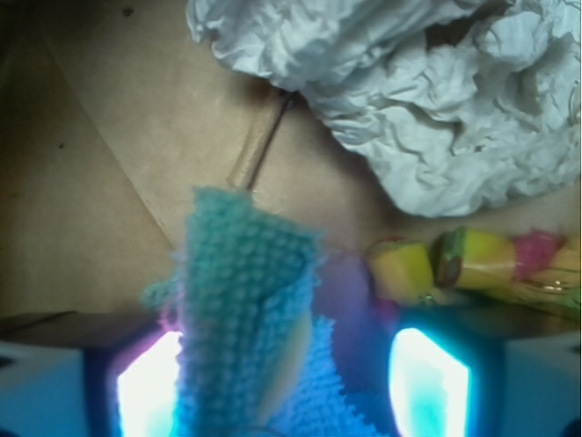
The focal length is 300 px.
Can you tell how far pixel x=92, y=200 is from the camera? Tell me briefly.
Pixel x=92, y=200 lies at roughly 8.7 centimeters from the camera.
